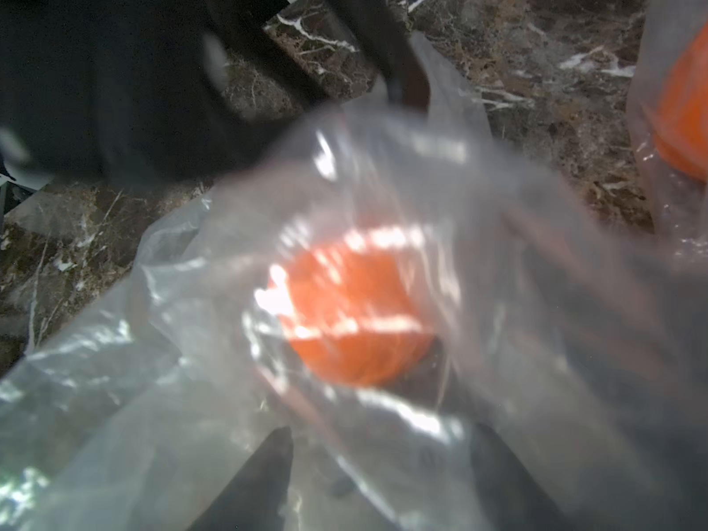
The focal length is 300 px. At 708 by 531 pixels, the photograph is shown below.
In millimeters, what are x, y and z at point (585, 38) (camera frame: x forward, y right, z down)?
(186, 152, -138)

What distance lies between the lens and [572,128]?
16.5cm

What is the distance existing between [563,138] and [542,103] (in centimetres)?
2.9

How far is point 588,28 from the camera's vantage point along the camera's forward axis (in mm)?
189

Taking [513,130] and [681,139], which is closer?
[681,139]

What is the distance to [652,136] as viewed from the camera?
147 millimetres

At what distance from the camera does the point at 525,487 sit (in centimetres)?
6.3

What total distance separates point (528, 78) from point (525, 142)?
0.051m

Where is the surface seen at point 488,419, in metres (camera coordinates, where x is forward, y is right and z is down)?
(0.122, 0.058, 0.062)

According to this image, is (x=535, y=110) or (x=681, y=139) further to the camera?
(x=535, y=110)

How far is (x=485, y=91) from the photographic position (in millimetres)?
197

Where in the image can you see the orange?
(355,316)

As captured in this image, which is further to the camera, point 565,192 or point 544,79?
point 544,79

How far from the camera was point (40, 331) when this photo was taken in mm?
251

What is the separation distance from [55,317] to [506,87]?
37.1 cm

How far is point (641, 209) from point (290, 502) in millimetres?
212

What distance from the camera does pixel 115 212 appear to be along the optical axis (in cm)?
28.4

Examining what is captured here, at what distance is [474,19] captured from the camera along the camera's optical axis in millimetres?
229
